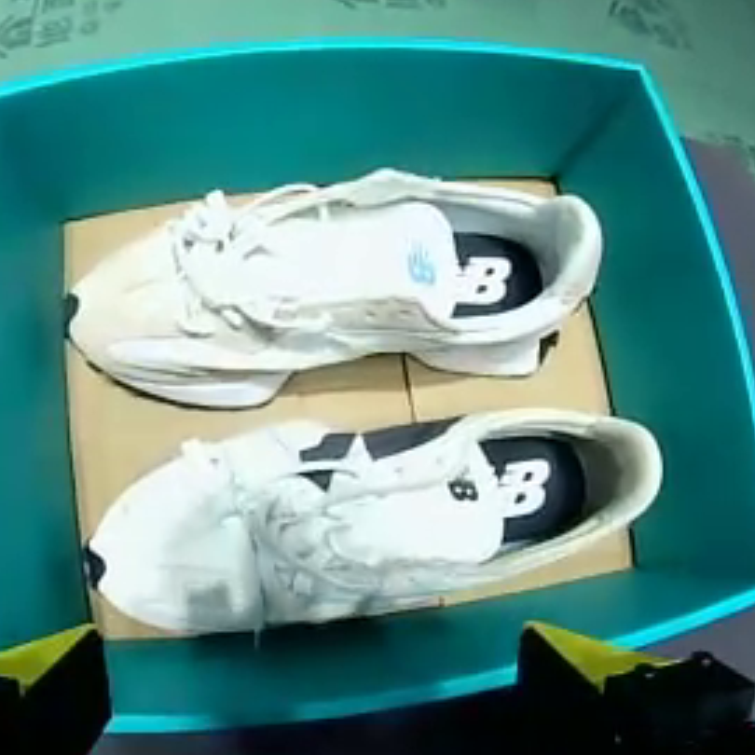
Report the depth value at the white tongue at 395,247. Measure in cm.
27.9 centimetres.
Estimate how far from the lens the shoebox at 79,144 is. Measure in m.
0.287 metres.
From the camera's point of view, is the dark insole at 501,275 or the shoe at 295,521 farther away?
The dark insole.
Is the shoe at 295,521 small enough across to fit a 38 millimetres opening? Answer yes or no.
No.
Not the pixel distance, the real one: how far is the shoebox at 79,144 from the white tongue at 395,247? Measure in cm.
18.4 centimetres.
